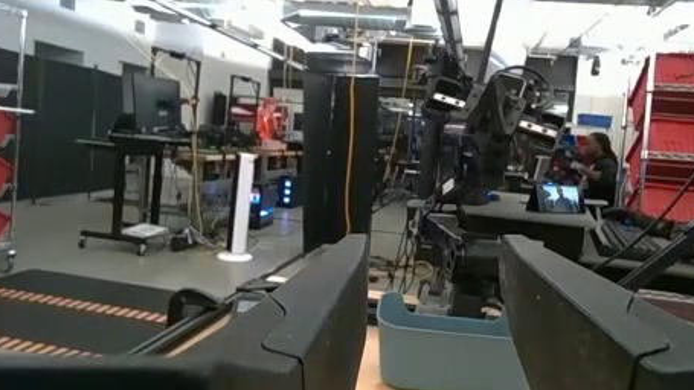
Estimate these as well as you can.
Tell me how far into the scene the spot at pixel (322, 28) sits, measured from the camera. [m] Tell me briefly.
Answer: 5.72 m from the camera.
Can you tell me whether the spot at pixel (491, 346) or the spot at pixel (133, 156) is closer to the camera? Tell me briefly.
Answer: Pretty sure it's the spot at pixel (491, 346).
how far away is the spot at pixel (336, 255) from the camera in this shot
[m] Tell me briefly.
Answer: Somewhere near 0.09 m.
